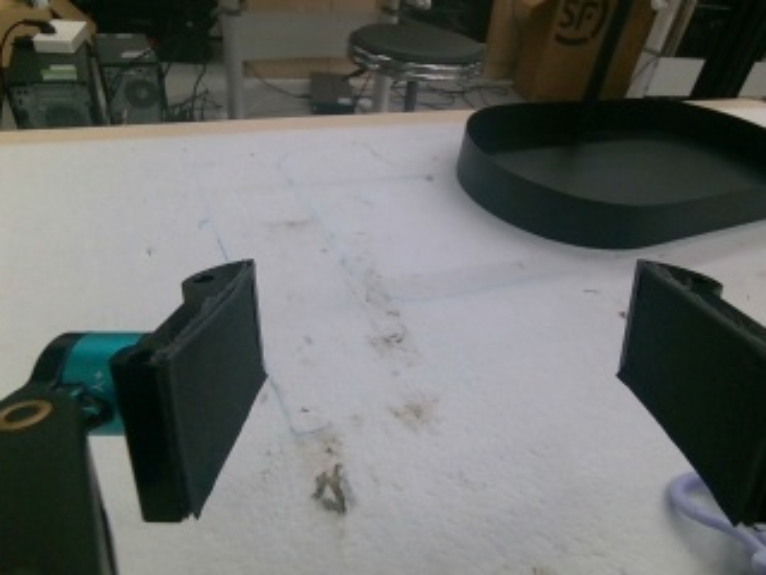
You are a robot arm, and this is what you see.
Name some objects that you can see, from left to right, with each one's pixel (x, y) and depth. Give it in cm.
1. computer tower: [44, 89]; 116.6 cm
2. white power adapter: [68, 37]; 132.4 cm
3. computer tower: [130, 73]; 139.5 cm
4. black round stool: [412, 53]; 109.3 cm
5. cardboard box: [563, 39]; 243.0 cm

